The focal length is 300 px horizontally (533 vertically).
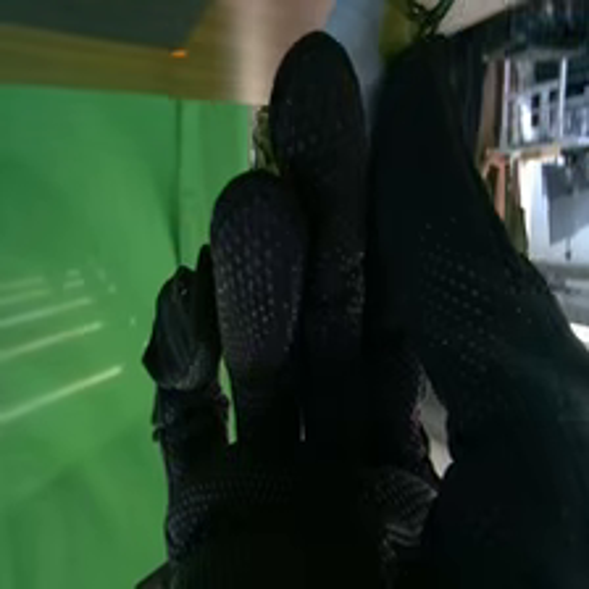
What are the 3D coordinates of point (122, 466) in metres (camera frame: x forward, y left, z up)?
(1.172, 0.697, -0.390)

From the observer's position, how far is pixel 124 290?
113.7 centimetres

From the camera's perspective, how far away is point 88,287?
105.9cm

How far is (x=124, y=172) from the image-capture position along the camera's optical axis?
1.116 m

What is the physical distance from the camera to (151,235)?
1.186m

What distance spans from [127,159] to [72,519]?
0.771 metres

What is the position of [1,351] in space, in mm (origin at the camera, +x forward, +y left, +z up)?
(915, 918, -103)

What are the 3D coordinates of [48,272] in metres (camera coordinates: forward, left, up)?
(0.982, 0.830, 0.038)

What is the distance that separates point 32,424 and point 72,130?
571mm

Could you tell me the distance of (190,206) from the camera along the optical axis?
126.8 cm

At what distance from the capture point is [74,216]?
102.3cm

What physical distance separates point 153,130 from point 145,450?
73.7 cm

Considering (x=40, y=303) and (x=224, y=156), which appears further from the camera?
(x=224, y=156)

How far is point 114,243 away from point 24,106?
33.5 cm

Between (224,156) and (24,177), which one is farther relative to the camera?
(224,156)

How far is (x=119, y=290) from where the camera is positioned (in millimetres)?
1125

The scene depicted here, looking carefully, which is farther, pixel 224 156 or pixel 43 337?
pixel 224 156

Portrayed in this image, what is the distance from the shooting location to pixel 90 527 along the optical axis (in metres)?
1.111

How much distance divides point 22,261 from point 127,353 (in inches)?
14.11

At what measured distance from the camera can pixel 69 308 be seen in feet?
3.362

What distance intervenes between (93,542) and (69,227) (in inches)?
26.48
